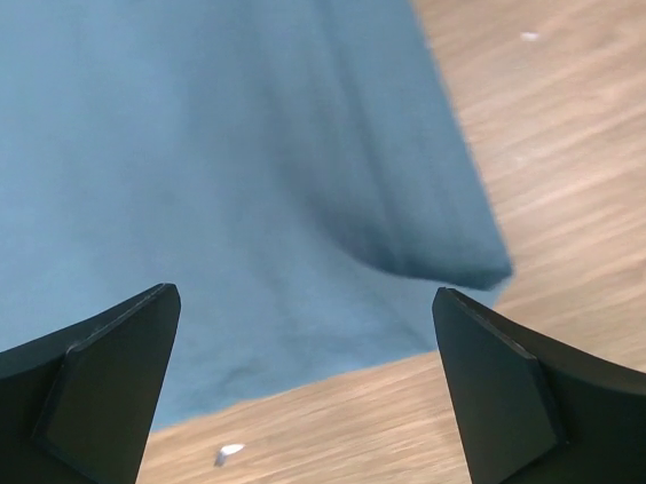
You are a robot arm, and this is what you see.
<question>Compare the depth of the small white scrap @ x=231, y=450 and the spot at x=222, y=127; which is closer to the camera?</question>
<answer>the spot at x=222, y=127</answer>
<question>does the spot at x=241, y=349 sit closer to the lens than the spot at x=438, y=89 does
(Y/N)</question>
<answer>N</answer>
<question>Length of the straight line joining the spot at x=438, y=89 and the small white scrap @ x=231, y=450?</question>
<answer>25.0 centimeters</answer>
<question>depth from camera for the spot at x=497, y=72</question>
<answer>21.0 centimeters</answer>
